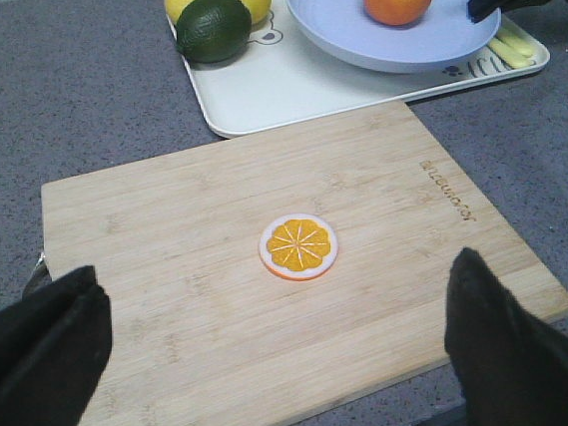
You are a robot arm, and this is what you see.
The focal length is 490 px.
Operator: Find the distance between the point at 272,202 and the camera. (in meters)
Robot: 0.383 meters
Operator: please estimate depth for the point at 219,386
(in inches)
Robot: 11.5 inches
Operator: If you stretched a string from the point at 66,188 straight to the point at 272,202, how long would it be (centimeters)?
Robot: 16.4 centimeters
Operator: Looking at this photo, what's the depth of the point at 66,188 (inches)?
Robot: 15.5 inches
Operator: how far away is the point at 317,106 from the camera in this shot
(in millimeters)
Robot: 481 millimeters
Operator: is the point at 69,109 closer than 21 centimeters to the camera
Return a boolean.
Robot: false
